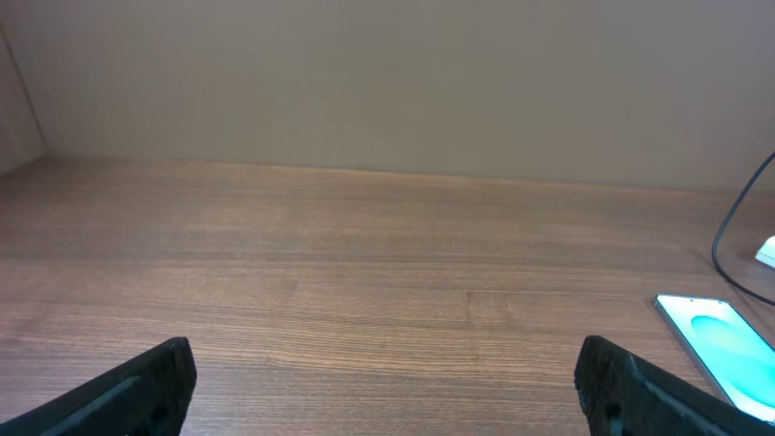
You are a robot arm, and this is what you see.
Tell me the sideways offset of the phone relative to the end effector. A rough figure will do. Answer in a sentence. My estimate is 11 in right.
What advance is still needed to bring the fingertips level with the phone? A rough figure will do. Tell me briefly. 7 in forward.
